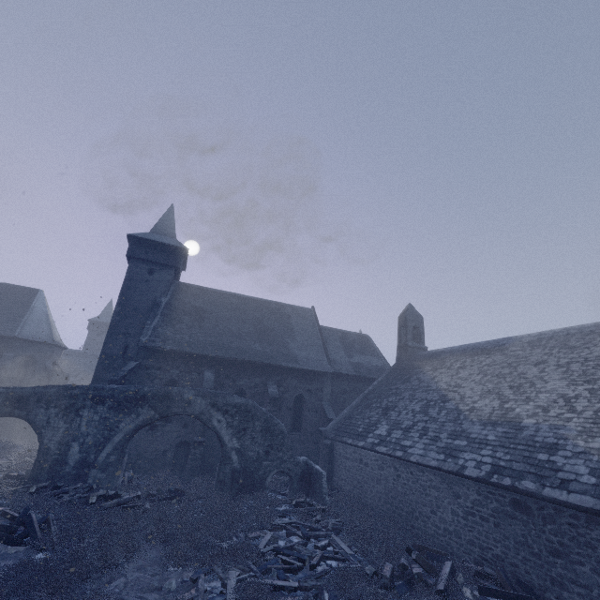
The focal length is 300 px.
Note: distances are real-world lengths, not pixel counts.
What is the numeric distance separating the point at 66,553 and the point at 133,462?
9935 mm

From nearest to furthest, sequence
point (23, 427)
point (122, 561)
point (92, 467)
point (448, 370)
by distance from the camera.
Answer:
point (122, 561) < point (92, 467) < point (448, 370) < point (23, 427)

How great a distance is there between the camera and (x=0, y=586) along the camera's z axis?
6223 millimetres

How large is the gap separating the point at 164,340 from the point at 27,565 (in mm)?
12564

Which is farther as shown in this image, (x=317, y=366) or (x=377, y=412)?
(x=317, y=366)

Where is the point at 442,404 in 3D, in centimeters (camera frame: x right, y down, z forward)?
(697, 510, 1462)

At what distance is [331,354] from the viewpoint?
24.9 meters

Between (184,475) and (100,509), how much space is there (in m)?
7.47

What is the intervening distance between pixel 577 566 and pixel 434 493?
4507 millimetres

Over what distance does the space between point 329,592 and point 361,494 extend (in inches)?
341

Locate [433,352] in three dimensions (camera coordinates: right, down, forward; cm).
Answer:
(934, 364, 2098)

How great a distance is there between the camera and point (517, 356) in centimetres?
1448

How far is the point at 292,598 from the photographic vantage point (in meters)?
7.16

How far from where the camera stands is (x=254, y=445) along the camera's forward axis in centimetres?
1524

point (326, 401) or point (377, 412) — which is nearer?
point (377, 412)

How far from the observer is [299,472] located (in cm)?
1550

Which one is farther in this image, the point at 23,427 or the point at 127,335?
the point at 23,427

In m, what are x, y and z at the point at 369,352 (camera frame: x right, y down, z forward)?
(6.34, 4.81, 27.25)

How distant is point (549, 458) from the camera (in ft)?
29.0

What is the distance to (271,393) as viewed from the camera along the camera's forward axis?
1995cm

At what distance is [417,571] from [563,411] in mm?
6957

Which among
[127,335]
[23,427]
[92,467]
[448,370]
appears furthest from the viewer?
[23,427]

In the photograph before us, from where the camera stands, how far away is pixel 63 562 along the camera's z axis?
7398mm
